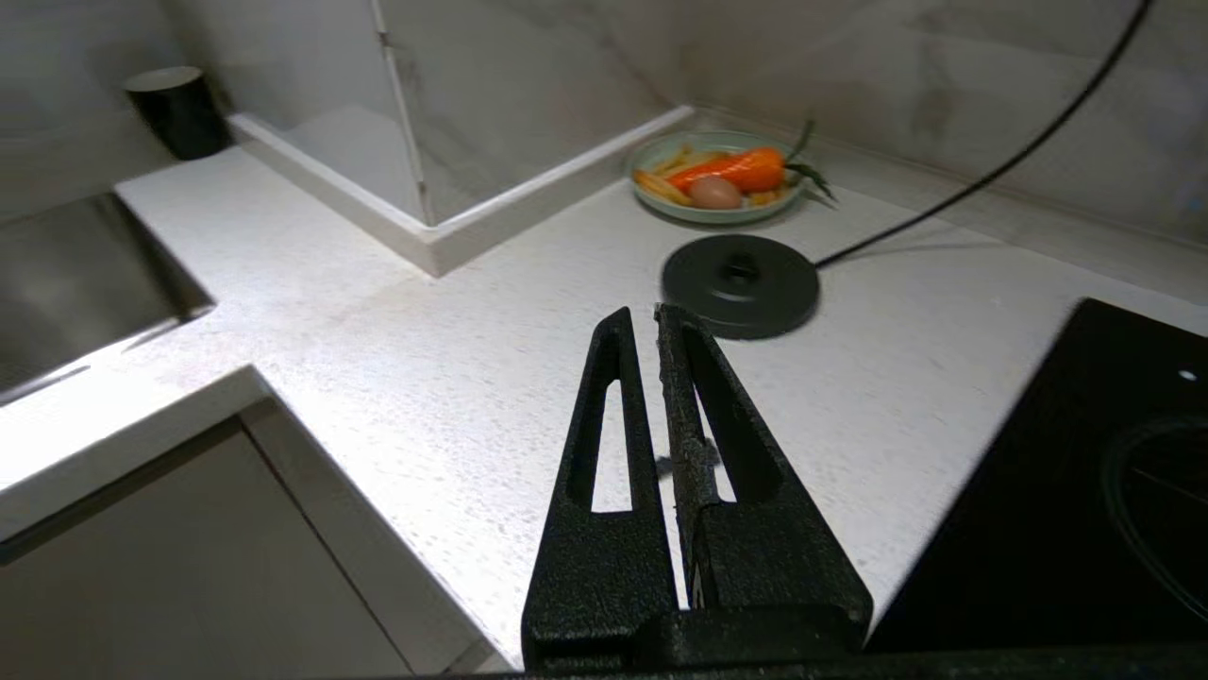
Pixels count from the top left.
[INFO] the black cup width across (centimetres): 9
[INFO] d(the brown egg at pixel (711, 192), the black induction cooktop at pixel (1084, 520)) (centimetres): 41
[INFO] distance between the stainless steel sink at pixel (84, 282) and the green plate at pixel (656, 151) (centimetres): 77
